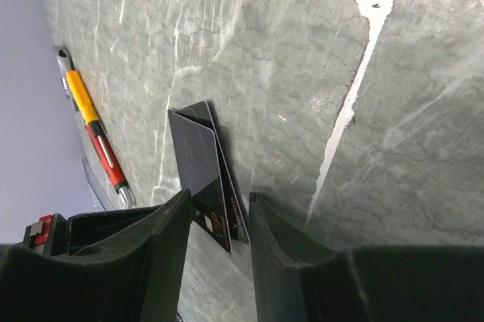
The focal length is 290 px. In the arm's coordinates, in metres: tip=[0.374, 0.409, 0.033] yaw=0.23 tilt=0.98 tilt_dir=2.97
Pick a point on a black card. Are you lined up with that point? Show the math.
Black card: pixel (197, 113)
Going straight down, the gripper lands at: (243, 185)
Offset right in the picture: about -0.039 m
Offset up in the picture: about 0.029 m
Picture right, in the arm's axes = (cos(yaw), sin(yaw)) = (cos(0.23), sin(0.23)) = (0.974, 0.228)
Picture up, in the arm's axes = (-sin(yaw), cos(yaw)) = (-0.228, 0.974)
Move = offset right * picture right + offset up * picture up = -0.039 * (0.974, 0.228) + 0.029 * (-0.228, 0.974) = (-0.045, 0.019) m
Target = tip + move = (0.374, 0.409) + (-0.045, 0.019) = (0.329, 0.428) m
Length of the move = sqrt((-0.045)^2 + 0.019^2) = 0.049 m
Lined up (within 0.02 m)? 0.049 >= 0.02, so no
